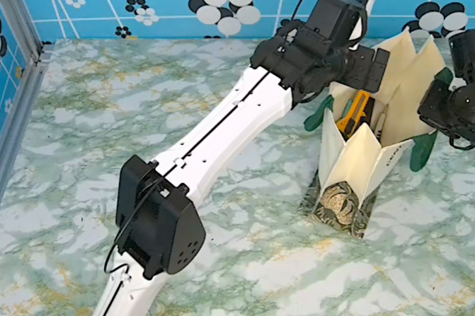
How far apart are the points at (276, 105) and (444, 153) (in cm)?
57.4
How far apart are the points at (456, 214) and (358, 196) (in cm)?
21.3
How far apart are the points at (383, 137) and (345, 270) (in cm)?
27.4
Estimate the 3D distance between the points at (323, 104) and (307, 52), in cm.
20.6
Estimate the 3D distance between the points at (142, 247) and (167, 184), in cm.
10.0
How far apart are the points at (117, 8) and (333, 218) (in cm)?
66.7
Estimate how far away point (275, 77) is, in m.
0.62
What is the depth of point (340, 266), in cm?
90.1
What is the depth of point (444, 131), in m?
0.82
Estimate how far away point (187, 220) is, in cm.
52.9
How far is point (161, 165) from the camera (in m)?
0.56
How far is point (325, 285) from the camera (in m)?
0.88
